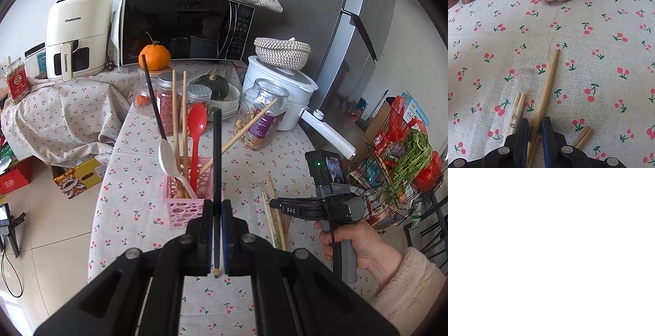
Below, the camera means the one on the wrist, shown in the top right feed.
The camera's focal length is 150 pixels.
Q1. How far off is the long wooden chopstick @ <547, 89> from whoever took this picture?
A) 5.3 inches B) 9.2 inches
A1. A

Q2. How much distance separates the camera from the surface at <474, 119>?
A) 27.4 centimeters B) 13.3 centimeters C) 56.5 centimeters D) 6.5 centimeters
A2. B

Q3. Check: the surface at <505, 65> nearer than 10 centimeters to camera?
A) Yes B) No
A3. B

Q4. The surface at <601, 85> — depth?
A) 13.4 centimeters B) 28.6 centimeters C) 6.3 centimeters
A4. A

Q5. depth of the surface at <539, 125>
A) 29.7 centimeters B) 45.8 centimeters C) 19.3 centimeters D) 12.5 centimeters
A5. D

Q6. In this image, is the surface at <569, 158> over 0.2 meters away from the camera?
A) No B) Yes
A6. A

